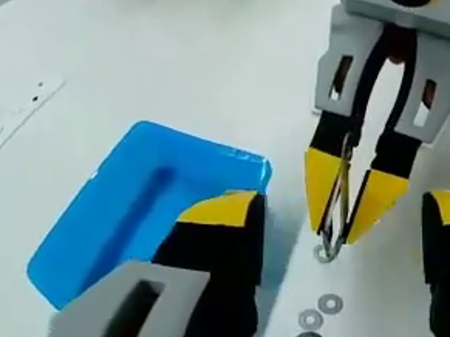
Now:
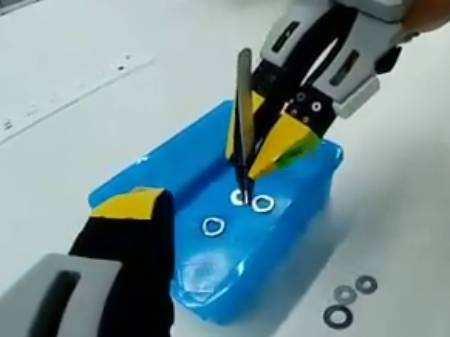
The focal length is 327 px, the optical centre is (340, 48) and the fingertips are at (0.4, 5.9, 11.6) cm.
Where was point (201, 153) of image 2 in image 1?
[139, 169]
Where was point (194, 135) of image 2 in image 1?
[126, 151]
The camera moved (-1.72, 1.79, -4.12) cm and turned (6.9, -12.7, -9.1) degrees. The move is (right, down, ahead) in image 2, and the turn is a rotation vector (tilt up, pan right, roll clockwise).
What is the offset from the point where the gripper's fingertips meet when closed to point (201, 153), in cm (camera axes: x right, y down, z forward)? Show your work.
Same point in image 1: (139, 169)
Lens distortion: too large to triangulate
Depth by eye ≈ 26.1 cm
Right of the camera ≈ -12.3 cm
Down from the camera ≈ 9.4 cm
Offset = (right, down, depth) - fingertips = (-12.3, 9.4, 26.1) - (0.4, 5.9, 11.6) = (-12.7, 3.5, 14.5) cm
Between the fingers? no
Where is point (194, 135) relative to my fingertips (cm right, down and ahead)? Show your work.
Same point in image 1: (126, 151)
Lens distortion: too large to triangulate
Depth by eye ≈ 25.0 cm
Right of the camera ≈ -12.4 cm
Down from the camera ≈ 7.4 cm
Offset = (right, down, depth) - fingertips = (-12.4, 7.4, 25.0) - (0.4, 5.9, 11.6) = (-12.8, 1.5, 13.4) cm
Between the fingers? no
